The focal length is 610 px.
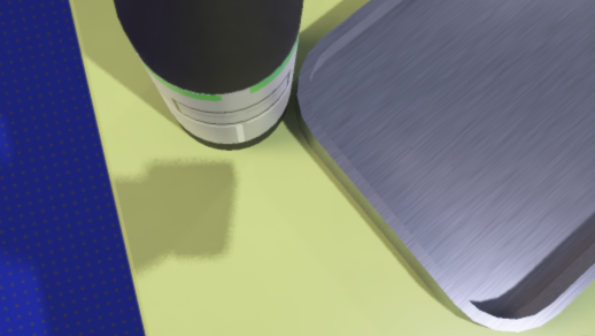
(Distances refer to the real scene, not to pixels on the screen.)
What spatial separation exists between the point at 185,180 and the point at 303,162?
0.05m

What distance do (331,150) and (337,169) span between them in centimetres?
1.0

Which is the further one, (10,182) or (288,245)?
(10,182)

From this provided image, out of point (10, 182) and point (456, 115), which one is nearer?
point (456, 115)

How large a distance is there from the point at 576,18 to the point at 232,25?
19.5 cm

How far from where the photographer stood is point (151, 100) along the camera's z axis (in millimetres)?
263

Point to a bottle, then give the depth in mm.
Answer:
(216,45), 153 mm

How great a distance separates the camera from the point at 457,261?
0.26 metres

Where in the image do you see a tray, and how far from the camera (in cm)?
[504,127], 26.7 cm

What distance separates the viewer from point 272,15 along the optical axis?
0.15 m

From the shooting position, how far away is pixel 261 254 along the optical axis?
255mm

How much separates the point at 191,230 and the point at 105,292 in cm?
72.0

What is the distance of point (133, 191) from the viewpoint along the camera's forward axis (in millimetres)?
256

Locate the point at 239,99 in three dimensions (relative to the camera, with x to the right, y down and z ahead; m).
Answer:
(-0.018, -0.021, 0.186)

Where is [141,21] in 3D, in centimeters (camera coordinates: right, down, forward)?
(-3.9, -3.7, 15.4)

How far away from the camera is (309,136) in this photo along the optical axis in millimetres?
251

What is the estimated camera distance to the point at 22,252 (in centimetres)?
91.6

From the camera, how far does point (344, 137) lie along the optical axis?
262 millimetres

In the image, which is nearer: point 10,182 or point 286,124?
point 286,124
